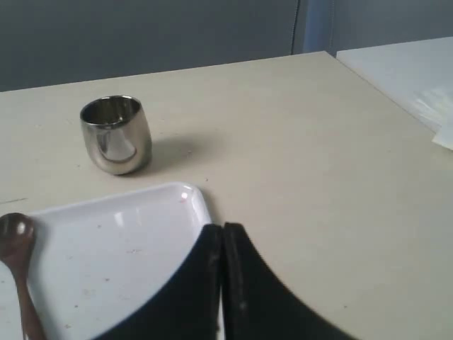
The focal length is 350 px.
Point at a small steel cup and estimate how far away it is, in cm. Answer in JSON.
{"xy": [117, 136], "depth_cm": 37.0}
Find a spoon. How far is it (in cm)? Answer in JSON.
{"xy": [18, 237], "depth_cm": 32.8}
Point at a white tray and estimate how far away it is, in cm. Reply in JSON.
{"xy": [107, 251], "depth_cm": 32.3}
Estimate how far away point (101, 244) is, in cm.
33.1
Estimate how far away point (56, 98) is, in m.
0.57
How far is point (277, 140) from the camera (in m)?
0.45
